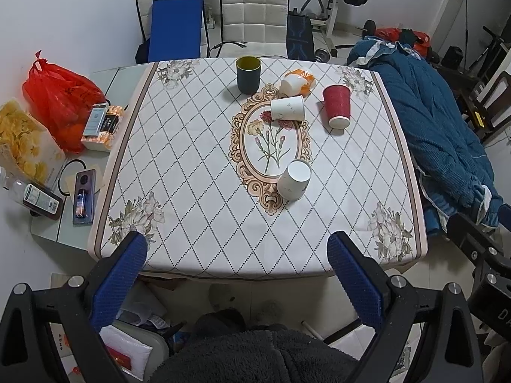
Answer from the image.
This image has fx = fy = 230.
(1) Estimate the camera's range to the oval floral medallion.
Solution: Its depth is about 0.607 meters.
(2) I'm wondering how far the oval floral medallion seen at <264, 146> is from the red cup seen at <337, 95>.
Solution: It comes to 0.265 meters.
(3) Planning a pinch grasp on the white cup seen at <293, 181>: how wide is it?
Solution: I'd estimate 0.060 meters.
(4) Determine the distance from the phone seen at <83, 212> to the white cup seen at <293, 181>.
Solution: Somewhere around 0.548 meters.
